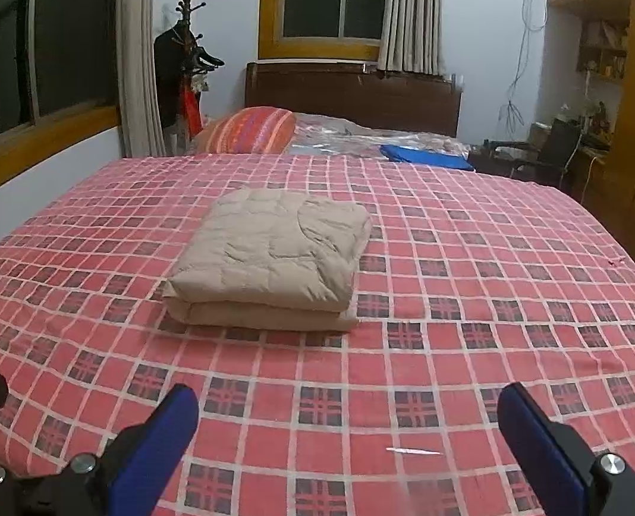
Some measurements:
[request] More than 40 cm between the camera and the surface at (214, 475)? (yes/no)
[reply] No
